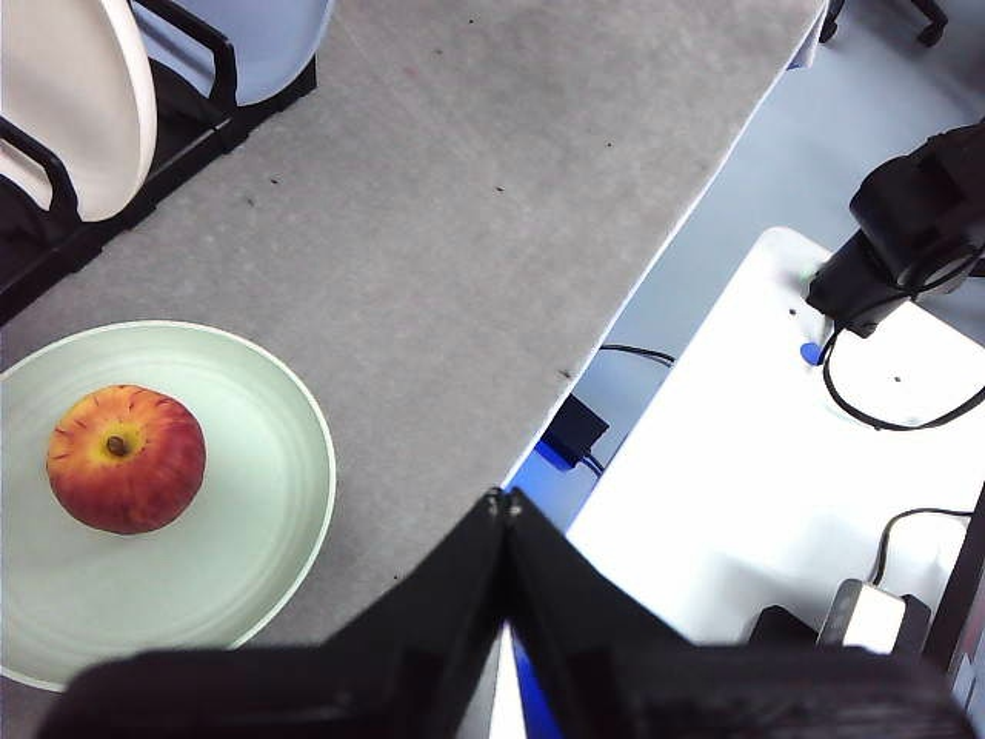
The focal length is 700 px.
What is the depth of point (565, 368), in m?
0.481
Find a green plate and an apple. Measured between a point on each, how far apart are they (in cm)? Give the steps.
Green plate: at (90, 596), depth ≈ 36.0 cm
Apple: at (128, 447), depth ≈ 33.4 cm
Gap across the image ≈ 8.6 cm
Depth gap = 36.0 − 33.4 = 2.6 cm
Distance = √(gap across the image² + depth gap²) = √(8.6² + 2.6²) = 9.0 cm
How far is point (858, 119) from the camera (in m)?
2.050
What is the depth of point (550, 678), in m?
0.083
